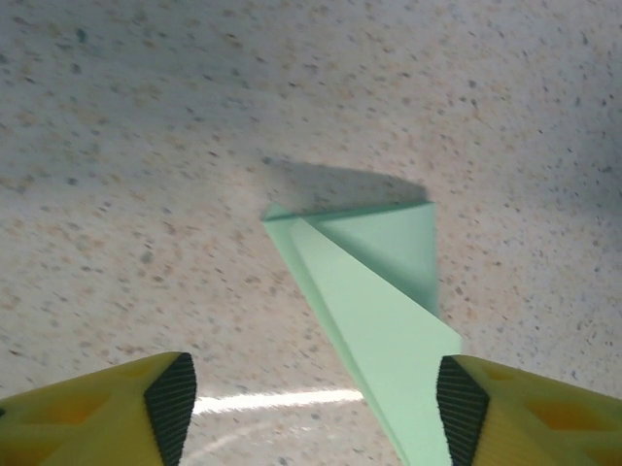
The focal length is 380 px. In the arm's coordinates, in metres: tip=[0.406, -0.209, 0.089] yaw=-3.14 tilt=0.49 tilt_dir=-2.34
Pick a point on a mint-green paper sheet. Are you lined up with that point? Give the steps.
Mint-green paper sheet: at (362, 264)
Where the gripper would land: (255, 288)
Gap right in the picture ≈ 0.050 m
Gap up in the picture ≈ 0.008 m
Picture right, in the arm's axes = (cos(yaw), sin(yaw)) = (cos(-3.14), sin(-3.14)) = (-1.000, -0.002)
Picture up, in the arm's axes = (-sin(yaw), cos(yaw)) = (0.002, -1.000)
Move = gap right × picture right + gap up × picture up = 0.050 × (-1.000, -0.002) + 0.008 × (0.002, -1.000) = (-0.050, -0.008) m
Goal = tip + move = (0.406, -0.209) + (-0.050, -0.008) = (0.356, -0.217) m
Length of the move = √((-0.050)² + (-0.008)²) = 0.051 m
Lined up (within 0.02 m)? 0.051 ≥ 0.02, so no
